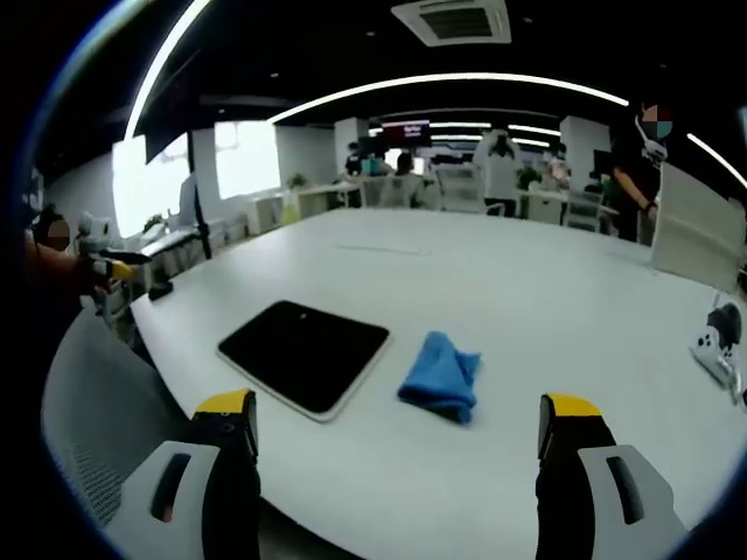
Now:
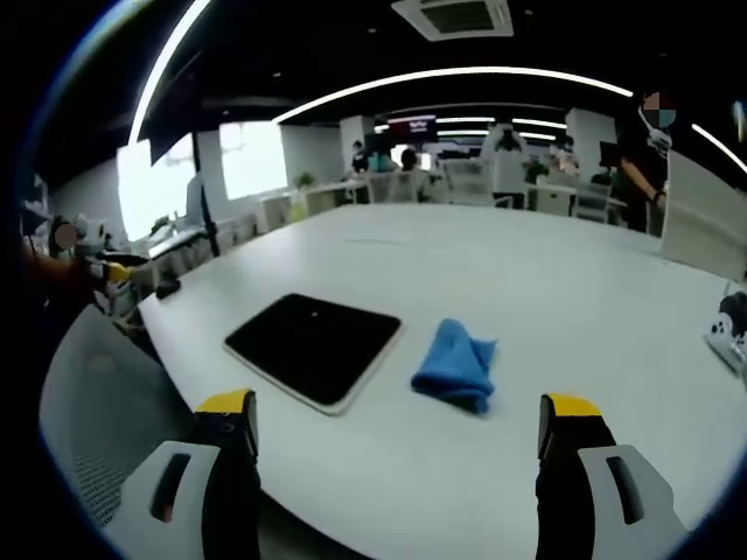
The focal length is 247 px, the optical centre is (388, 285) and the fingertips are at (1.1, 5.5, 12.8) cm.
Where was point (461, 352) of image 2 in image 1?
[446, 364]
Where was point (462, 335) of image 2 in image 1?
[448, 348]
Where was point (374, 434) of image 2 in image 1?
[363, 441]
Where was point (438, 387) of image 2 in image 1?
[423, 398]
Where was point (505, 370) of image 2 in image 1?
[490, 381]
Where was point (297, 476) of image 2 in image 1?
[292, 482]
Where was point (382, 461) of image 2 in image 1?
[371, 467]
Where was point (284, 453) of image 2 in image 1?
[279, 459]
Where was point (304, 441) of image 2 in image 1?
[297, 447]
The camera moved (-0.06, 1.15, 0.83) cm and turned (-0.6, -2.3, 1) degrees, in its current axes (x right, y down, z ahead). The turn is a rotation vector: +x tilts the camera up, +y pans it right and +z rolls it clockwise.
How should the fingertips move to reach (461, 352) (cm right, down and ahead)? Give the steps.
In image 1: (446, 364)
Lens distortion: small
Corrected for the turn = (446, 364) rotated by (0.6, 2.3, -1) degrees = (458, 361)
Disparity in y = 361 - 352 = 9 px, too small to triangulate
Estimated depth ≈ 22.9 cm
Right of the camera ≈ 7.1 cm
Down from the camera ≈ 6.5 cm
From the fingertips = (right, down, depth) - fingertips = (7.1, 6.5, 22.9) - (1.1, 5.5, 12.8) = (6.0, 1.0, 10.1) cm
Between the fingers? no
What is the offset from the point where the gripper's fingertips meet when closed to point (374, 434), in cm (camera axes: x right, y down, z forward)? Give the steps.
In image 1: (363, 441)
Lens distortion: too large to triangulate
Estimated depth ≈ 18.6 cm
Right of the camera ≈ -1.3 cm
Down from the camera ≈ 12.9 cm
From the fingertips = (right, down, depth) - fingertips = (-1.3, 12.9, 18.6) - (1.1, 5.5, 12.8) = (-2.4, 7.4, 5.8) cm
Between the fingers? no
